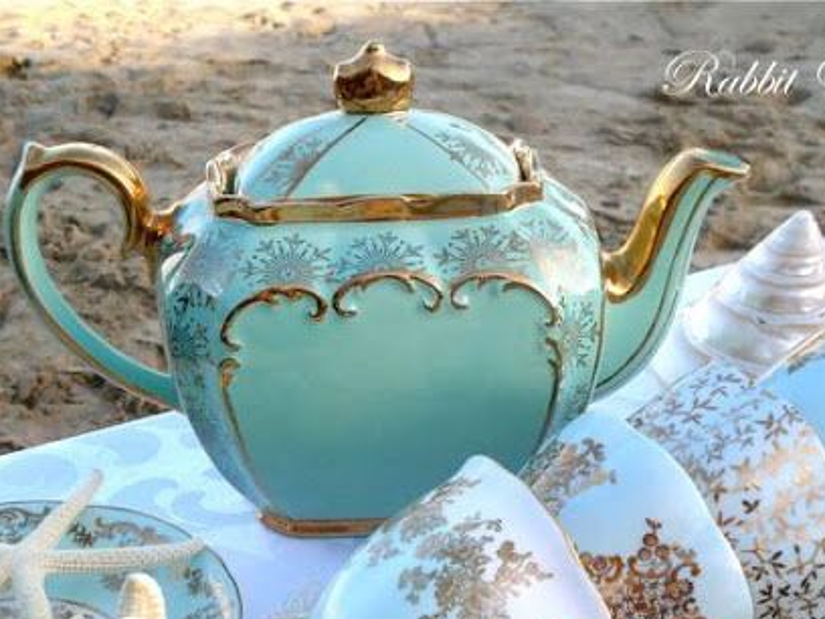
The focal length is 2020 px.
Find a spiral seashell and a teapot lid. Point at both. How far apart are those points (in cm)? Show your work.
Spiral seashell: pixel (765, 304), depth ≈ 70.5 cm
Teapot lid: pixel (375, 158), depth ≈ 57.3 cm
Gap in the image plane ≈ 13.5 cm
Depth gap = 70.5 - 57.3 = 13.2 cm
Distance = √(gap in the image plane² + depth gap²) = √(13.5² + 13.2²) = 18.9 cm
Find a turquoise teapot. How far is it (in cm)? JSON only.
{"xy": [375, 298], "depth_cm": 56.4}
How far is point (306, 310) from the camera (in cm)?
56.5
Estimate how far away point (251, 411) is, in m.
0.582
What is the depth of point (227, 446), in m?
0.597
